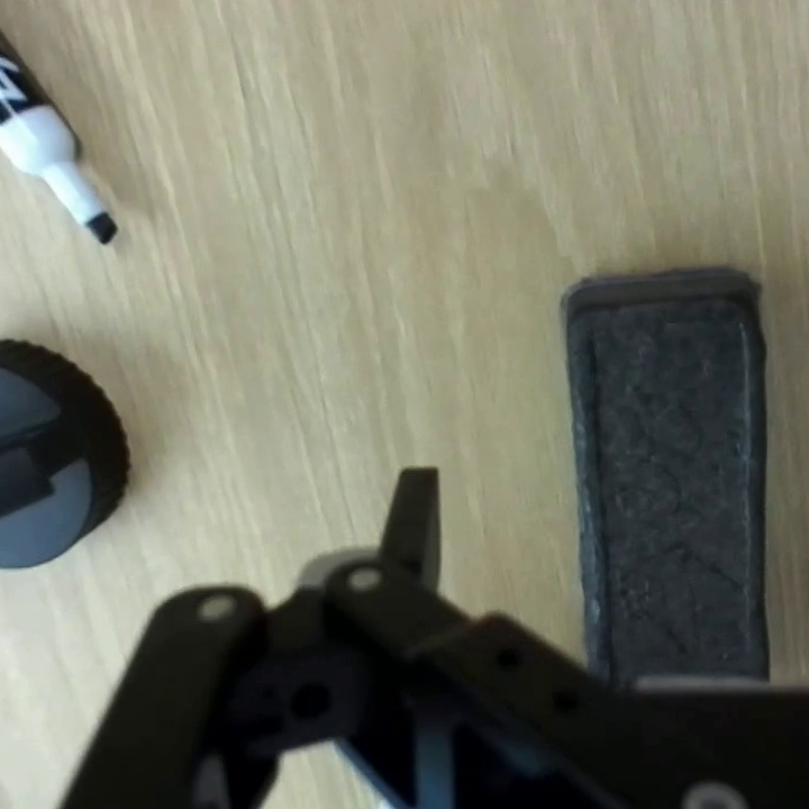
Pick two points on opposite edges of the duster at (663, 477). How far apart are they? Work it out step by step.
Physical size ≈ 4.7 cm
Edge pixels: (577, 484), (764, 471)
Size in the image = √((764 − 577)² + (484 − 471)²) = 187 px
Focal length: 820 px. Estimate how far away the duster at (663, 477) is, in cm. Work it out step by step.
Depth = focal length × physical size ÷ size in the image = 820 × 4.7 ÷ 187 = 20.6 cm
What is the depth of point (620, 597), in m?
0.22
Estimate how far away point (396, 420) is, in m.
0.24
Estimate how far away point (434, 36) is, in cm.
21.0
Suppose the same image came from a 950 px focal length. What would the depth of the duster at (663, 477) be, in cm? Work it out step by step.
Depth = focal length × physical size ÷ size in the image = 950 × 4.7 ÷ 187 = 23.9 cm
